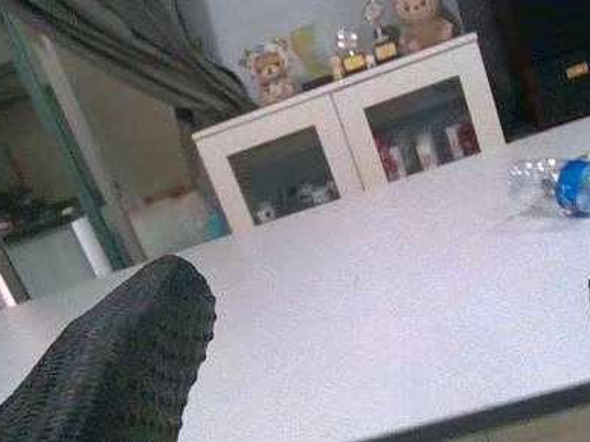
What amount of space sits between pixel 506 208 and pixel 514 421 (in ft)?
1.127

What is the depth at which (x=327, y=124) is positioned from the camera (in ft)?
4.735

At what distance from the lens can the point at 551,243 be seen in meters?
0.505

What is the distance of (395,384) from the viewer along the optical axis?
1.290 ft

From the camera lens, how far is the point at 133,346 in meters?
0.076

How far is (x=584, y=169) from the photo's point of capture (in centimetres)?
53.2

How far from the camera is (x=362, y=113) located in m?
1.429

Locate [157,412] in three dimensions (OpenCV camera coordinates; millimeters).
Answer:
(-18, 25, 81)

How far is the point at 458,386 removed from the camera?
36.3cm

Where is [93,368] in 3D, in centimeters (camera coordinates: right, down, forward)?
(-2.2, 1.6, 7.0)

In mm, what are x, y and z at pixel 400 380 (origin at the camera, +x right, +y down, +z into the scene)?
(69, 105, 397)

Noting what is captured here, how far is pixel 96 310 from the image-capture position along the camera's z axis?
0.274 ft

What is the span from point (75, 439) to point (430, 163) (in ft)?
4.831

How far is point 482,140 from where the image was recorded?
4.631 ft
